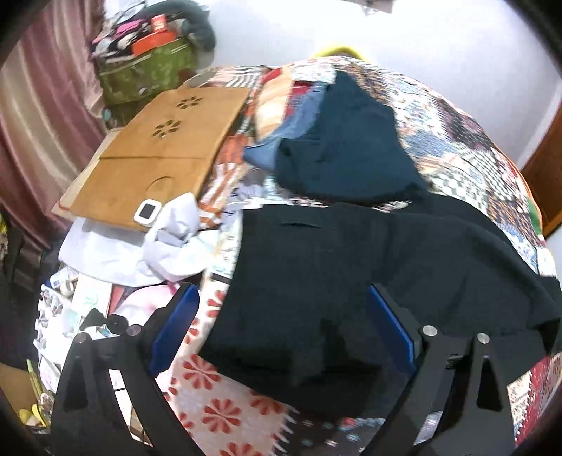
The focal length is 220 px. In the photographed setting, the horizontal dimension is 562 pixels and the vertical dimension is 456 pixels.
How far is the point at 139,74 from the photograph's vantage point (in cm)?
80.4

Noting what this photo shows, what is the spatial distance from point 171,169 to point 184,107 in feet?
0.846

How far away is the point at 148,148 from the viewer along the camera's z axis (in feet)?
1.286

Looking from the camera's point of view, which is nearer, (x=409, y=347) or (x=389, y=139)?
(x=409, y=347)

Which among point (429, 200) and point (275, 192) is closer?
point (429, 200)

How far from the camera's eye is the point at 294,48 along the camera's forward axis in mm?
1033

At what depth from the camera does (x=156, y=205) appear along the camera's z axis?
304 mm

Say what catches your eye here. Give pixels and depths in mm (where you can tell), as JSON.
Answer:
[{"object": "wooden lap tray", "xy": [158, 154], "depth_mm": 382}, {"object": "patchwork quilt", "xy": [464, 140]}, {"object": "folded dark teal garment", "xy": [351, 151], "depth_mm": 342}]

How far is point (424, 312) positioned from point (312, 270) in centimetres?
11.4

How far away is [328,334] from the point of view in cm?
16.6

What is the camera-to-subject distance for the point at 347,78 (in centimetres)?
37.6

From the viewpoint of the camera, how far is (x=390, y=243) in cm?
19.5

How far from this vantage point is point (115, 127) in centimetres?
110.5

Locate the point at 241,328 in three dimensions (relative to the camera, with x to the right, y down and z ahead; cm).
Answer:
(-3.8, 9.4, 18.1)

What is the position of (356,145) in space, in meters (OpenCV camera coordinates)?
(0.132, -0.144, 0.350)

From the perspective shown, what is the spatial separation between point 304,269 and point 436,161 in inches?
13.32

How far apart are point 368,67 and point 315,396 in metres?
0.810
